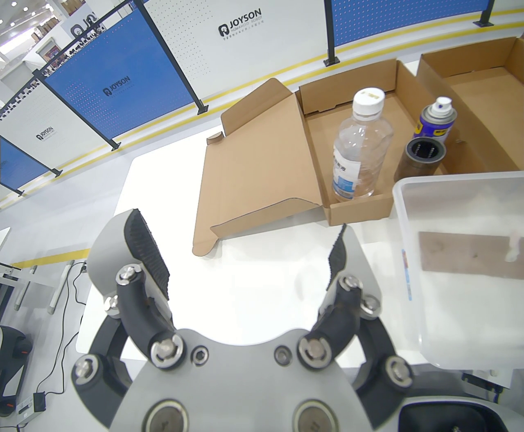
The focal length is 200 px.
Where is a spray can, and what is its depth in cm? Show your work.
Location: (437, 117)
Endpoints: (430, 137), (445, 97)
Size in the image = √((445 − 430)² + (137 − 97)²) = 43 px
Actual size ≈ 5.3 cm
Distance = focal length × actual size / size in the image = 200 × 5.3 / 43 = 24.7 cm
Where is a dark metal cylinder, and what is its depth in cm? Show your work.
Location: (423, 155)
Endpoints: (402, 154), (436, 170)
Size in the image = √((436 − 402)² + (170 − 154)²) = 38 px
Actual size ≈ 4.8 cm
Distance = focal length × actual size / size in the image = 200 × 4.8 / 38 = 25.3 cm
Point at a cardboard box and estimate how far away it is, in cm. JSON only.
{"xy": [270, 170], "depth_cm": 38.0}
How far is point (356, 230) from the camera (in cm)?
31.7
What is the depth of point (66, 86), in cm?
202.7
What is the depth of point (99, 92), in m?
2.14
